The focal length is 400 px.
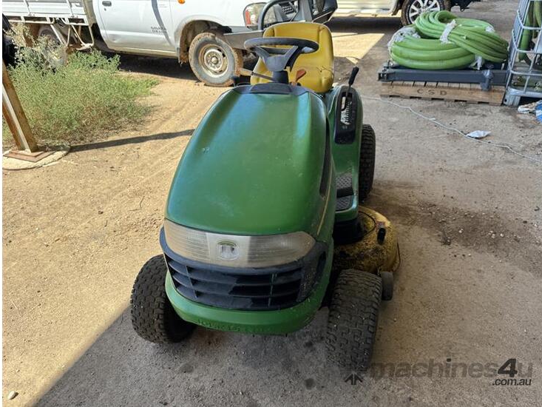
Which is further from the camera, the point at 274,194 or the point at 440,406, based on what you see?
the point at 440,406

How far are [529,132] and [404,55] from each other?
71.5 inches

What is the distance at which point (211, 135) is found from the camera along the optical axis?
1.91m

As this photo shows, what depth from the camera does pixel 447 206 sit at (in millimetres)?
3375

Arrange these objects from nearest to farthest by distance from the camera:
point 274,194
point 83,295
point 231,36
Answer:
point 274,194, point 83,295, point 231,36

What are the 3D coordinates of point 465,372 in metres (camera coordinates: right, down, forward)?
(1.03, 0.90, 2.13)

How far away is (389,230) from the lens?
2614mm

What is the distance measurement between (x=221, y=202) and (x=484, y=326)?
1787mm

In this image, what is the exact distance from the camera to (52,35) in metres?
7.50

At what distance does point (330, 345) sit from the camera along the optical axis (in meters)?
1.94

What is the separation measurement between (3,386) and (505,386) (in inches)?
107

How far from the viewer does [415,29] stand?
18.9 feet

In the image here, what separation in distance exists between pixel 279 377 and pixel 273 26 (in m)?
2.91

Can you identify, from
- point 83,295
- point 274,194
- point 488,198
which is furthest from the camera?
point 488,198

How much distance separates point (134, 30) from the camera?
6.35 m

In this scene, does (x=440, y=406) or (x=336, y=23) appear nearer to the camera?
(x=440, y=406)

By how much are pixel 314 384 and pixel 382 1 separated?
27.6 feet

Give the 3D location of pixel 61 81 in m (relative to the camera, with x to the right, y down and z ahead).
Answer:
(-2.71, -1.57, 5.21)

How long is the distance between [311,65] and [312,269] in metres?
2.39

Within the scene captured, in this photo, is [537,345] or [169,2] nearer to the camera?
[537,345]

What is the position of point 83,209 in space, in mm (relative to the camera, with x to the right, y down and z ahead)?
(-1710, 58, 3693)

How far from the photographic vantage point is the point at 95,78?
5.38 meters

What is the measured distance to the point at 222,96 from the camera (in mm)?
2183
